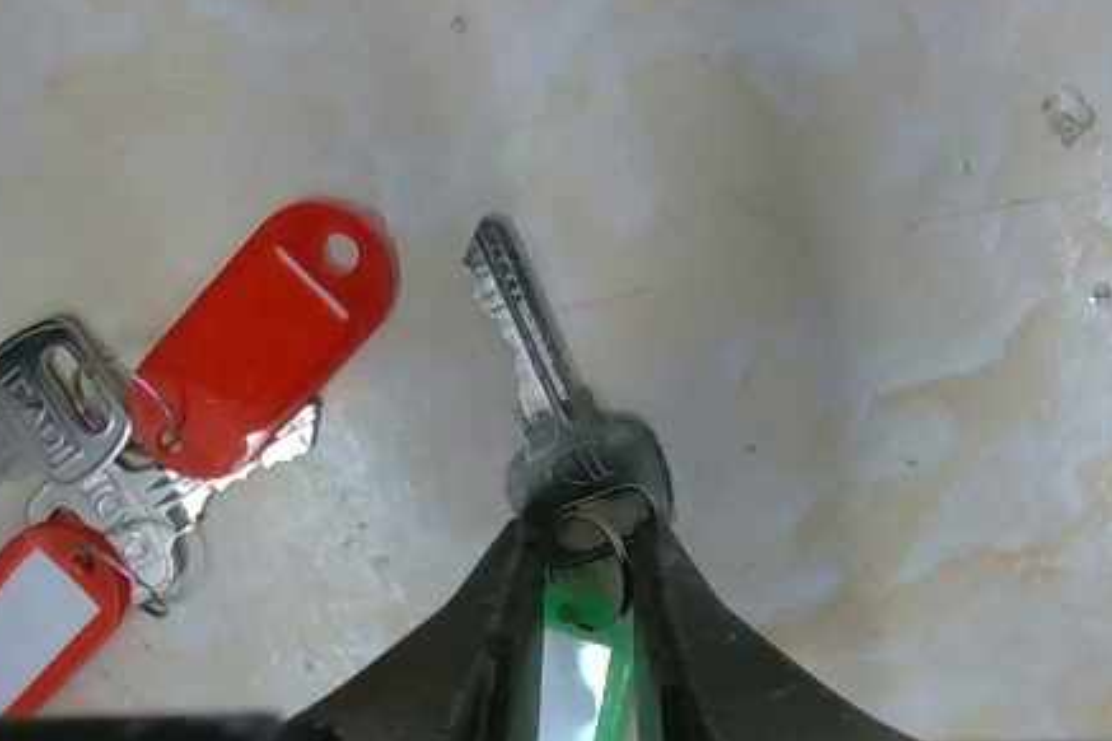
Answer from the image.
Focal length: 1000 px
Q1. Judging by the image, how wide do you think the red tag at pixel (309, 286) is? I need it in m.
A1. Roughly 0.022 m

Q2. Camera distance of the red tag at pixel (309, 286)? I need it in m.
A2. Roughly 0.145 m

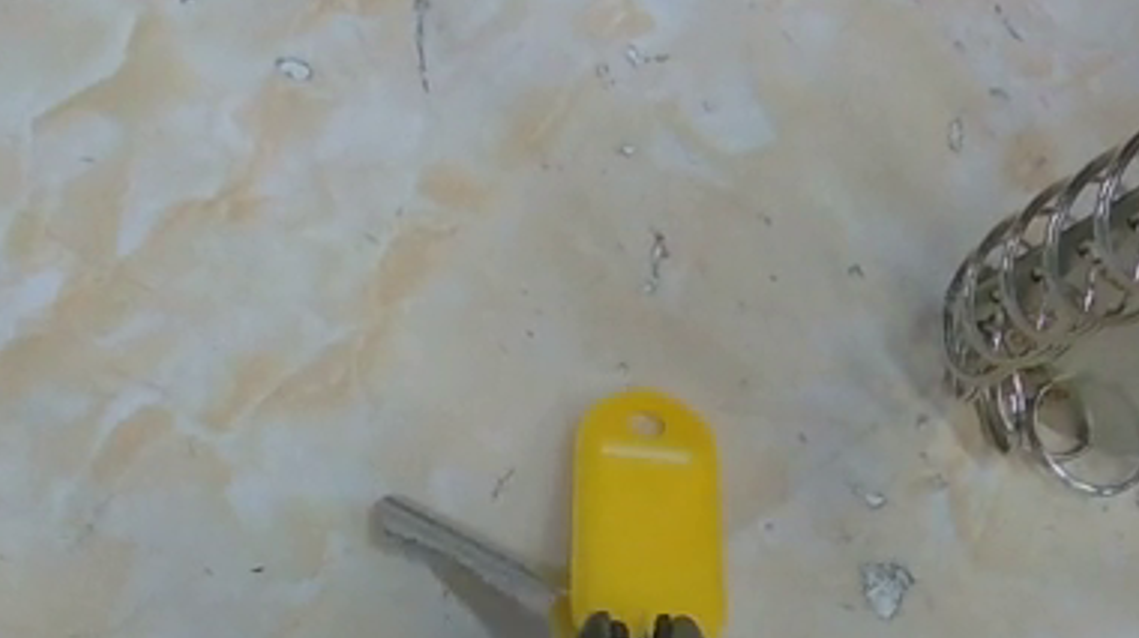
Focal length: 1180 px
Q3. Judging by the image, how wide do you think the yellow-tagged key is? I need it in m.
A3. Roughly 0.022 m

Q4. Camera distance of the yellow-tagged key? I need it in m.
A4. Roughly 0.170 m

